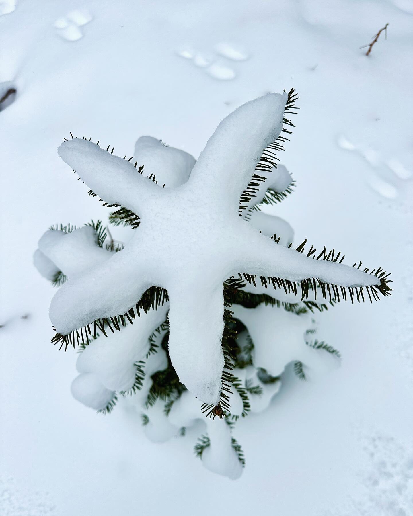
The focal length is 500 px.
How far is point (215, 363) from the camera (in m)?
0.536
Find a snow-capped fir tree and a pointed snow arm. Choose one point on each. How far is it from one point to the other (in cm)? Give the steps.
Snow-capped fir tree: at (195, 281), depth ~ 53.7 cm
Pointed snow arm: at (311, 273), depth ~ 53.6 cm
Gap across the image ~ 12.5 cm
Depth gap = 53.7 - 53.6 = 0.1 cm
Distance = sqrt(gap across the image**2 + depth gap**2) = sqrt(12.5**2 + 0.1**2) = 12.5 cm
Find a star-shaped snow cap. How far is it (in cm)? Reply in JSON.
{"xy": [192, 242], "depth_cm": 54.1}
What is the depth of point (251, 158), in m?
0.549
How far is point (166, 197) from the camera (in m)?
0.560
